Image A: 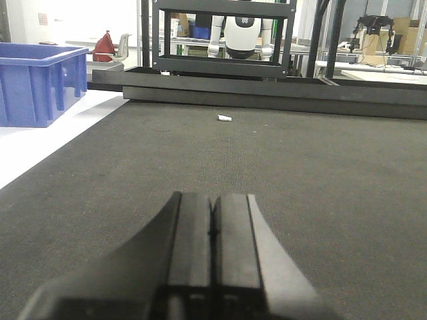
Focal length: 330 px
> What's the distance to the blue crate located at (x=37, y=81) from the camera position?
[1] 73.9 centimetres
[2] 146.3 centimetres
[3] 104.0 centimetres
[1] 73.9 centimetres
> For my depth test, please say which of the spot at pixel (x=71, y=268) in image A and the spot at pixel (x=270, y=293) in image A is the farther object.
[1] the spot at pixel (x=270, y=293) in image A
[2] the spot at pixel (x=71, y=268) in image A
[2] the spot at pixel (x=71, y=268) in image A
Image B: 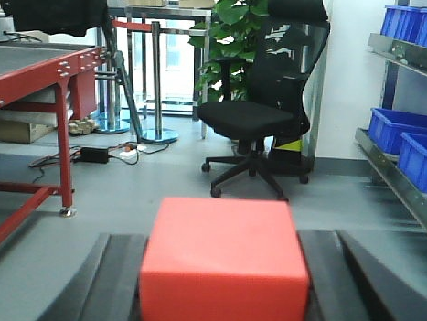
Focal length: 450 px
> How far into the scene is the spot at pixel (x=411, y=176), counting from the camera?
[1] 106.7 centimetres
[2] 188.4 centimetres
[2] 188.4 centimetres
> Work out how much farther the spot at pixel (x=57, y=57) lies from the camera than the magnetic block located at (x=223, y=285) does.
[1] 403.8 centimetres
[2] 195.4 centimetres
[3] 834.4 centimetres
[2] 195.4 centimetres
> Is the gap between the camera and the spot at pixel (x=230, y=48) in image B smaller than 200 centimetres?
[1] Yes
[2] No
[2] No
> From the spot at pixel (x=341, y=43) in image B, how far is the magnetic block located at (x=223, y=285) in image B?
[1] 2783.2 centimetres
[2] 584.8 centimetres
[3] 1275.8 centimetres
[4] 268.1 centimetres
[4] 268.1 centimetres
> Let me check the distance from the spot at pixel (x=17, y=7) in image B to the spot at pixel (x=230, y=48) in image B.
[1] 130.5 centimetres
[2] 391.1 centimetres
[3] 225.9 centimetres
[1] 130.5 centimetres
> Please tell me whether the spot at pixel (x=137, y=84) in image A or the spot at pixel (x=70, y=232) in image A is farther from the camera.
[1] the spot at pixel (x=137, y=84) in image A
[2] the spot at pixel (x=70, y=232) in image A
[1] the spot at pixel (x=137, y=84) in image A
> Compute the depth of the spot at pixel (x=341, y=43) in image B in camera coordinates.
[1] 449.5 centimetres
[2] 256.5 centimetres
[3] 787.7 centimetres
[2] 256.5 centimetres
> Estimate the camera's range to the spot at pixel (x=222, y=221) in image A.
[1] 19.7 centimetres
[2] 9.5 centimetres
[2] 9.5 centimetres
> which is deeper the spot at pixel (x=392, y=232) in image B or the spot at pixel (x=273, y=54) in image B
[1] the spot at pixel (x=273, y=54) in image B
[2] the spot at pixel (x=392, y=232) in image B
[1] the spot at pixel (x=273, y=54) in image B
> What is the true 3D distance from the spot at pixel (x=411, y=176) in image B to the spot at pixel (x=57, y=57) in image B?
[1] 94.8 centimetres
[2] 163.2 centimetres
[2] 163.2 centimetres
